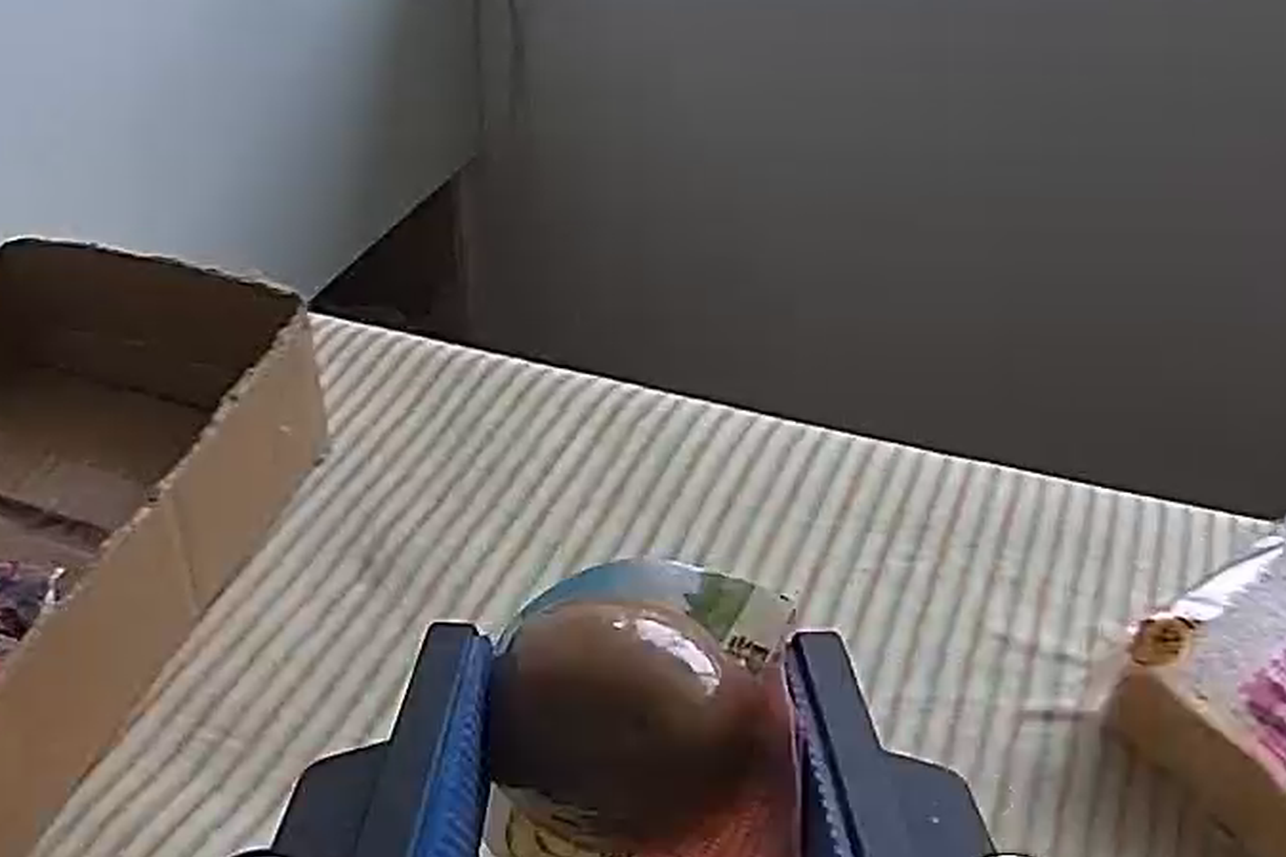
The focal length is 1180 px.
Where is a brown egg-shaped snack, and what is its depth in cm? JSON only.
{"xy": [617, 712], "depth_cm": 10.0}
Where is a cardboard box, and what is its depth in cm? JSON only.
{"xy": [119, 420], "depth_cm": 42.9}
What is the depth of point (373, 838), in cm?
8.0
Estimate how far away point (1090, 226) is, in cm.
75.8
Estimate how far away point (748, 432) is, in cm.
43.6
